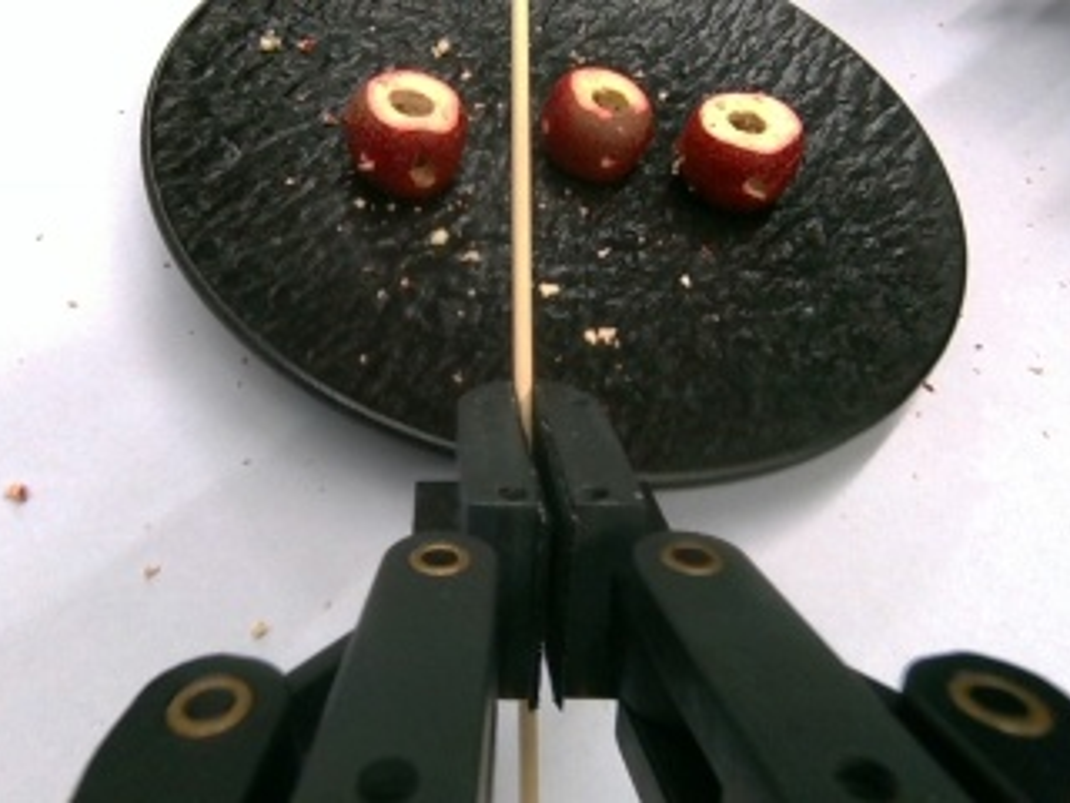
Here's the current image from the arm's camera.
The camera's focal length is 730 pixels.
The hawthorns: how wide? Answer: 2.9 cm
